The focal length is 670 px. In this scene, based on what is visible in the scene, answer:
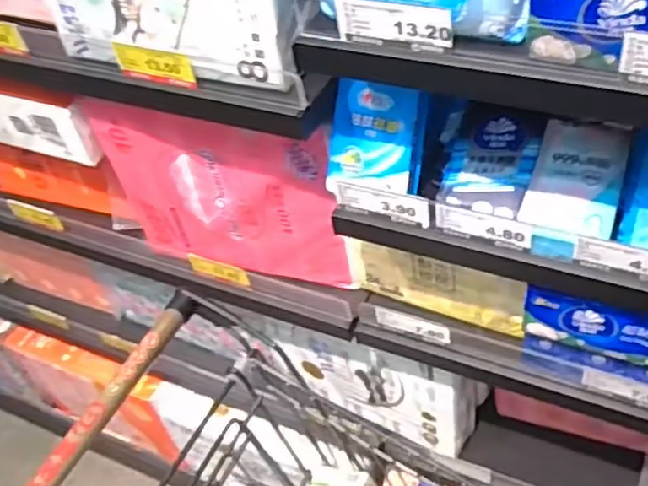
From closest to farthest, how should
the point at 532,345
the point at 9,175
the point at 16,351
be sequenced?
1. the point at 532,345
2. the point at 9,175
3. the point at 16,351

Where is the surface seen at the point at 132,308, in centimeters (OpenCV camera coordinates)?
(-35.4, 11.6, 130.8)

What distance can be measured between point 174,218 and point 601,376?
1.806 feet

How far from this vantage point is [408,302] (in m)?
0.819

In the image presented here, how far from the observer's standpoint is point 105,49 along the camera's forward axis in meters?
0.693

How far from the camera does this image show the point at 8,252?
1339 millimetres

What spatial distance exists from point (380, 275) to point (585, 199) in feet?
0.953

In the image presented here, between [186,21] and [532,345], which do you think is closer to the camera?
[186,21]

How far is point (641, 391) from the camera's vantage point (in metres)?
0.675

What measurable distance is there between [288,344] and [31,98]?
506 millimetres

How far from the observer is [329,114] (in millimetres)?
657

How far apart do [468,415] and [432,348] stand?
239mm

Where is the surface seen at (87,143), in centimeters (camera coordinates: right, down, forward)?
(-28.9, -12.7, 84.4)

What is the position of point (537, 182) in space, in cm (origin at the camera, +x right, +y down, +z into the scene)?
(20.3, -5.8, 61.2)

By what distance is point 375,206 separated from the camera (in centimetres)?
65.4

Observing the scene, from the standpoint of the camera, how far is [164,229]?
0.919 meters

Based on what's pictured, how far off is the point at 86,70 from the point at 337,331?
1.386 feet

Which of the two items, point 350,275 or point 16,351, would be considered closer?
point 350,275

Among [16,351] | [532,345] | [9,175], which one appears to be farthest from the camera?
[16,351]

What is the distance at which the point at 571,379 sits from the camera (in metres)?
0.711

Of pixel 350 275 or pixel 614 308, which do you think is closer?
pixel 614 308

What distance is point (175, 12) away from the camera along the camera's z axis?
60.5 centimetres

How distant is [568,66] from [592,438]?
0.692 m
